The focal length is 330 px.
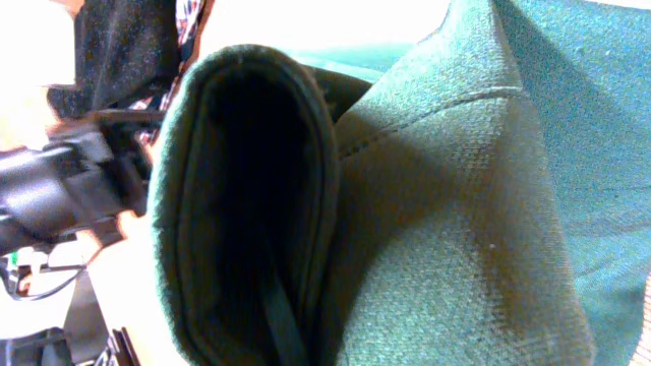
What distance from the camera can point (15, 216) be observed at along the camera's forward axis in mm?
173

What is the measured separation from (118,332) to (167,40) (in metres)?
0.445

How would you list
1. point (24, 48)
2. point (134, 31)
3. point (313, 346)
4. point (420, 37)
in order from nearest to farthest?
point (313, 346), point (24, 48), point (420, 37), point (134, 31)

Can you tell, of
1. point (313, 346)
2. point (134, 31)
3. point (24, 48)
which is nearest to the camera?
point (313, 346)

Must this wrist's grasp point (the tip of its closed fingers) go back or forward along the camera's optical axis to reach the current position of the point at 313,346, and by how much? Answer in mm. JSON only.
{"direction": "back", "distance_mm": 33}

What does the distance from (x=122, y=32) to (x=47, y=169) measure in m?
0.343

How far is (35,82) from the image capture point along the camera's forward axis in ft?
0.566

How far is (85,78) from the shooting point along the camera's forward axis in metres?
0.470

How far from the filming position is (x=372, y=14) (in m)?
0.252

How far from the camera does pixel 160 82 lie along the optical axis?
0.437 m

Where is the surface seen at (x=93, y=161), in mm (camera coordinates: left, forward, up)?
(126, 179, 11)

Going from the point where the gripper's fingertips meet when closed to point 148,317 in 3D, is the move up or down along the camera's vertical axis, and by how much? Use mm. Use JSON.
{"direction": "down", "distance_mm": 159}

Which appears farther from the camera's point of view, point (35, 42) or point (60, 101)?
point (60, 101)

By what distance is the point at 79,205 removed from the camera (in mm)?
180

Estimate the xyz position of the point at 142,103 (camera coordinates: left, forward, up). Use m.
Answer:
(0.260, 0.475, 0.114)

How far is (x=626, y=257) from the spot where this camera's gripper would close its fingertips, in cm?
14.6

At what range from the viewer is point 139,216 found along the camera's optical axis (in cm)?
21.1

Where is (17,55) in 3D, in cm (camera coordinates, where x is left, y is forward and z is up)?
(15.2, 16.4, 6.3)

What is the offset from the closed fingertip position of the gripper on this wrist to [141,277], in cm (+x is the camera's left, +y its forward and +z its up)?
(27.1, 39.8, -10.8)

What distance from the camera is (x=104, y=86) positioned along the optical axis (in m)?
0.450

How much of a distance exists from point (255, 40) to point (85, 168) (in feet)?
0.777

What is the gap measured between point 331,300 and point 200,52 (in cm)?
44.8

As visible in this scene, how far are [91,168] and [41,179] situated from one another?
0.023 metres

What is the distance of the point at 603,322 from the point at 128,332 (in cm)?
58.5

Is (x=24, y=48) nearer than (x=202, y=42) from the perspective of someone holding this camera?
Yes

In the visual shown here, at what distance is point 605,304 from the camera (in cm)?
15.0
